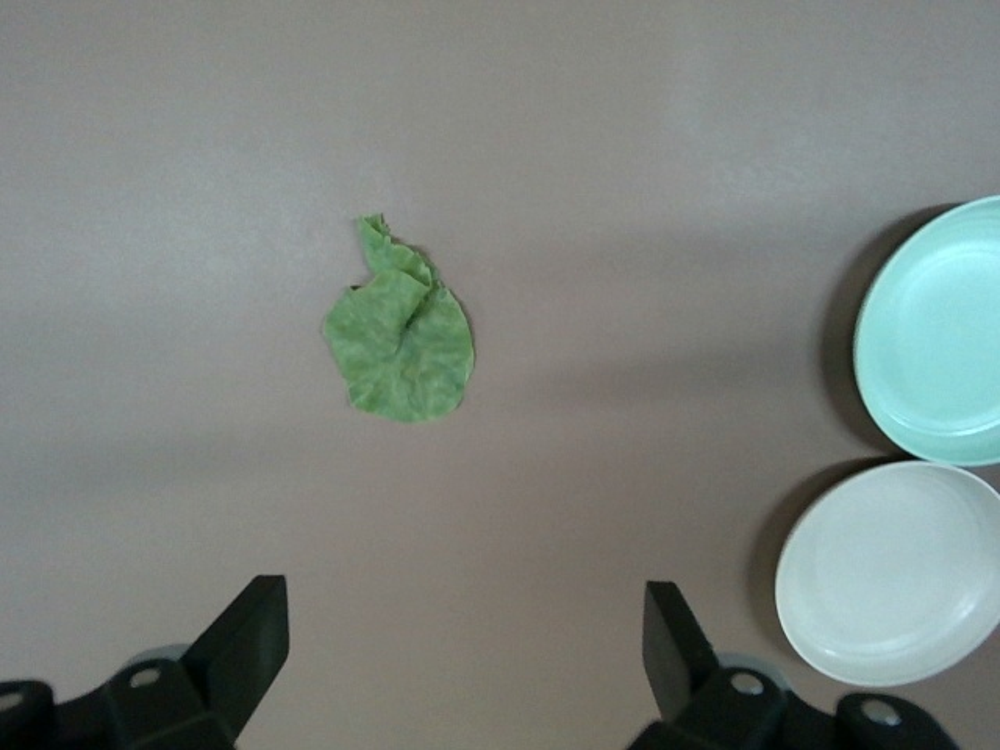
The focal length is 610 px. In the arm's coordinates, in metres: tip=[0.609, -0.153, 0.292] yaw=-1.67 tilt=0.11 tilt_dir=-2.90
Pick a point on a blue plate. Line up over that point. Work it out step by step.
Blue plate: at (928, 321)
Going straight down, the gripper lands at: (475, 388)
Error right in the picture ≈ 0.339 m
Error up in the picture ≈ 0.044 m
Picture right, in the arm's axes = (cos(yaw), sin(yaw)) = (cos(-1.67), sin(-1.67)) = (-0.099, -0.995)
Picture up, in the arm's axes = (-sin(yaw), cos(yaw)) = (0.995, -0.099)
Move = error right × picture right + error up × picture up = 0.339 × (-0.099, -0.995) + 0.044 × (0.995, -0.099) = (0.010, -0.342) m
Target = tip + move = (0.609, -0.153) + (0.010, -0.342) = (0.619, -0.495) m
Length of the move = √(0.010² + (-0.342)²) = 0.342 m
Lined up to begin with (within 0.02 m)? 0.342 ≥ 0.02, so no
